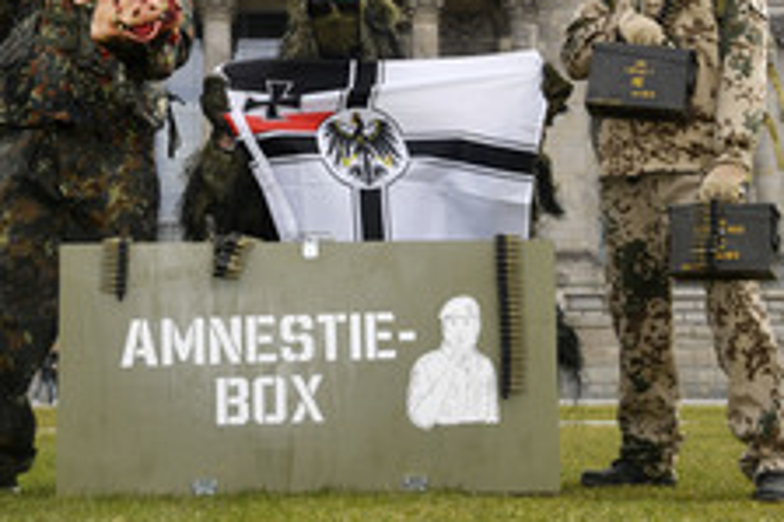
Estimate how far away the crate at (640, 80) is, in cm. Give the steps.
Endpoints: (586, 79), (694, 79)
Real span ~ 29.7 cm
Apparent span = 694 - 586 = 108 px
Focal length ~ 2100 px
Distance from the camera = focal length * real span / apparent span = 2100 * 29.7 / 108 = 577.5 cm
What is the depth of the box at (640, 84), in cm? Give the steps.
Endpoints: (585, 80), (694, 80)
Real span ~ 29.8 cm
Apparent span = 694 - 585 = 109 px
Distance from the camera = focal length * real span / apparent span = 2100 * 29.8 / 109 = 574.1 cm
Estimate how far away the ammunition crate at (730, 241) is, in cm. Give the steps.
Endpoints: (667, 241), (781, 241)
Real span ~ 31.4 cm
Apparent span = 781 - 667 = 114 px
Distance from the camera = focal length * real span / apparent span = 2100 * 31.4 / 114 = 578.4 cm
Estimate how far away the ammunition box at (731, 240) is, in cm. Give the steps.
Endpoints: (667, 240), (781, 240)
Real span ~ 31.4 cm
Apparent span = 781 - 667 = 114 px
Distance from the camera = focal length * real span / apparent span = 2100 * 31.4 / 114 = 578.4 cm
